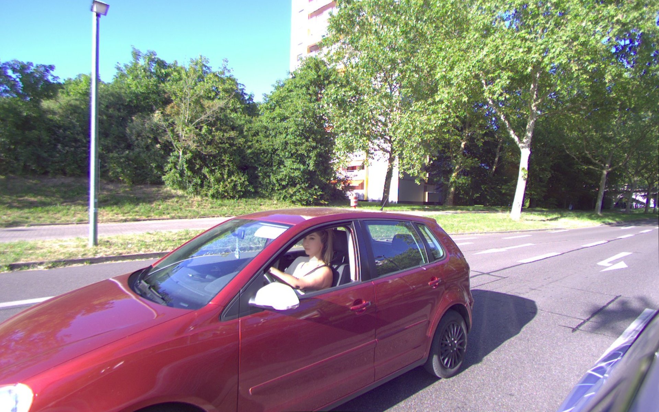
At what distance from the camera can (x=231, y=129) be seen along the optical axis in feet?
77.8

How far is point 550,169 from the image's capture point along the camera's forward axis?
41224 millimetres

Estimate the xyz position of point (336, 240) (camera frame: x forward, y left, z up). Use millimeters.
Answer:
(4008, -136, -437)

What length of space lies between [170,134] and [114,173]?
11.4 feet

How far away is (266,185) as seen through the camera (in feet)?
72.1

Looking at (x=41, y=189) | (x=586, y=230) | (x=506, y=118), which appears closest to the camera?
(x=41, y=189)

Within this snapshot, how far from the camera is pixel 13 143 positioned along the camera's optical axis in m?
17.0

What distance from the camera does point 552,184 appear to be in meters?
47.8

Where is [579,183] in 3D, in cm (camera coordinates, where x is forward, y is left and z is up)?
(4842, -3617, 255)

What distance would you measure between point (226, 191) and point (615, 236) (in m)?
20.1

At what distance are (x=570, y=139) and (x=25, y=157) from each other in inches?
1719

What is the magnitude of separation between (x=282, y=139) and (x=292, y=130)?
106 cm

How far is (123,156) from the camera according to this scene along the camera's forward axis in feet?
62.0

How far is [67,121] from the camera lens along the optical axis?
1871 centimetres

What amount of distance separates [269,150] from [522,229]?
51.4 feet

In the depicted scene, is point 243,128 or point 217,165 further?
point 243,128

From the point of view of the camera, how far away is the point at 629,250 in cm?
1117

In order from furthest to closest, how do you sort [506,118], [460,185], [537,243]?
[460,185] > [506,118] > [537,243]

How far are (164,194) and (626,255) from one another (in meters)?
19.5

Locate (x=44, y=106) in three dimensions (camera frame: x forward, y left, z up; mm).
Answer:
(20574, 16955, 5572)

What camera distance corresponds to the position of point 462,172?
4071 centimetres

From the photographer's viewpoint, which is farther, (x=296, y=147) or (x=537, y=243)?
(x=296, y=147)
